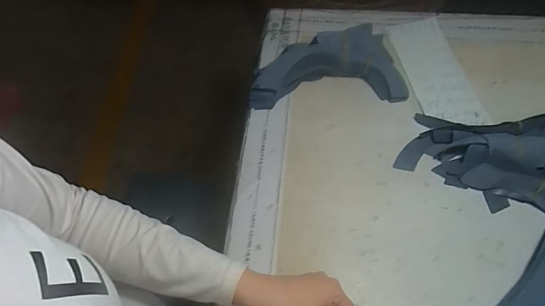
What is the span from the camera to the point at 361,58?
0.586 meters

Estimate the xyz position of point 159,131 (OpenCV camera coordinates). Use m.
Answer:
(-0.639, -0.121, 2.157)

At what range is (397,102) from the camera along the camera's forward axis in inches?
23.53

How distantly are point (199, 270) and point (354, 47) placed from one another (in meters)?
0.412

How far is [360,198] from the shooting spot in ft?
1.697

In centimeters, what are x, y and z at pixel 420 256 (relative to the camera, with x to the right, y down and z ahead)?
(18.6, 13.1, 47.4)

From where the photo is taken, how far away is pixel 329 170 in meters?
0.541

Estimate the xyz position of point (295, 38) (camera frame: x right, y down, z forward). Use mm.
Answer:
(40, -202, 686)

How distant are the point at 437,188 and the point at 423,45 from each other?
10.59 inches

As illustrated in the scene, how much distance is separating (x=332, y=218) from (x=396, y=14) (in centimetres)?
41.0

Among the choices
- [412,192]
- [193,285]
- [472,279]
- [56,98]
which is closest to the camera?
[193,285]

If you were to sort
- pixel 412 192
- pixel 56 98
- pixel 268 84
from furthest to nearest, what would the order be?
1. pixel 56 98
2. pixel 268 84
3. pixel 412 192

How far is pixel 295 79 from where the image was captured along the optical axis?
1.979 ft

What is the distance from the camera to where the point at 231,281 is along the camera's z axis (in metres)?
0.334

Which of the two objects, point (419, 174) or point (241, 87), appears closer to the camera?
point (419, 174)

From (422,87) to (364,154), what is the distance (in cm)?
15.8

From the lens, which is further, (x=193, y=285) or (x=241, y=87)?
(x=241, y=87)

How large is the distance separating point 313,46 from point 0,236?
50.0cm

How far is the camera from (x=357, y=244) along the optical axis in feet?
1.589

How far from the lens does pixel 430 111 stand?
58.7cm

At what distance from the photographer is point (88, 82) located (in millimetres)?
2094

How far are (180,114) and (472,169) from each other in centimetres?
186.3

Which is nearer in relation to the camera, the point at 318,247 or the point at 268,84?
the point at 318,247
